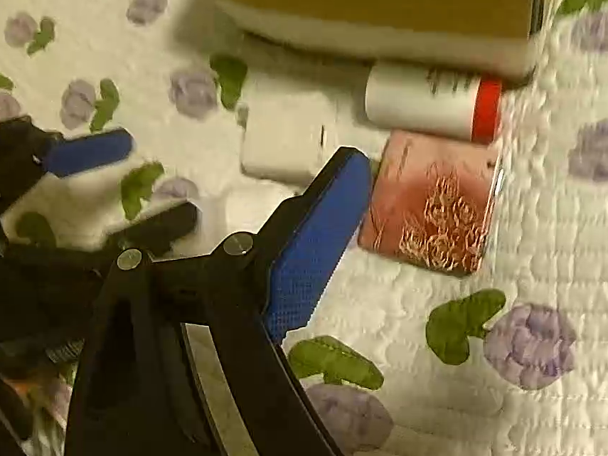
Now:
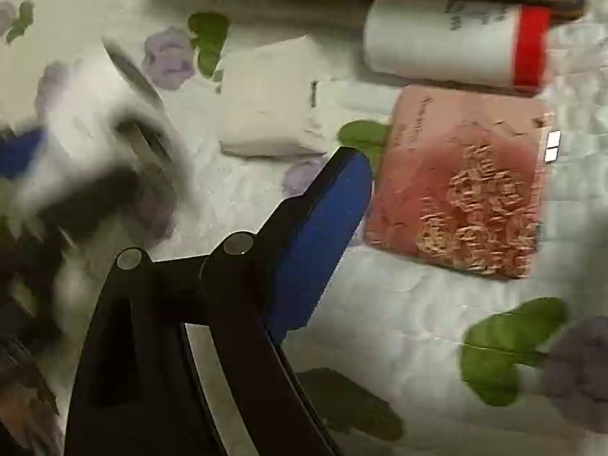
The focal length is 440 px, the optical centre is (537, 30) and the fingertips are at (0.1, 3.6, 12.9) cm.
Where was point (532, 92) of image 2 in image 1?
[488, 142]
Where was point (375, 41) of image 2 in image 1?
[372, 100]
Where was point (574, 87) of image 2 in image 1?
[518, 140]
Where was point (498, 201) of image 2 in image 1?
[458, 219]
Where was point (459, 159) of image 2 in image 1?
[431, 187]
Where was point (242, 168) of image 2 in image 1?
[258, 186]
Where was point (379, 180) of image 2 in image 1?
[371, 200]
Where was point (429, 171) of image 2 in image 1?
[409, 195]
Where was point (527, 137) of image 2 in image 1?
[482, 174]
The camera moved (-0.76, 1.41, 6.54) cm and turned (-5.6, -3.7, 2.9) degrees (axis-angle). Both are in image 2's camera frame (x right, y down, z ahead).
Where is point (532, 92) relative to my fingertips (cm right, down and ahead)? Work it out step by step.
Same point in image 1: (488, 142)
Lens distortion: too large to triangulate
Depth by eye ≈ 17.9 cm
Right of the camera = (x - centre x) · depth / focal length = (532 - 537) · 17.9 / 440 = -0.2 cm
Down from the camera = (y - centre y) · depth / focal length = (92 - 30) · 17.9 / 440 = 2.5 cm
Offset = (right, down, depth) - fingertips = (-0.2, 2.5, 17.9) - (0.1, 3.6, 12.9) = (-0.3, -1.1, 5.0) cm
Would the fingertips close on that exact spot? no
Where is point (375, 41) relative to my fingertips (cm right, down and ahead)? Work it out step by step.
Same point in image 1: (372, 100)
Lens distortion: too large to triangulate
Depth by eye ≈ 17.1 cm
Right of the camera ≈ -6.6 cm
Down from the camera ≈ 0.5 cm
Offset = (right, down, depth) - fingertips = (-6.6, 0.5, 17.1) - (0.1, 3.6, 12.9) = (-6.7, -3.1, 4.2) cm
Would the fingertips close on that exact spot? no
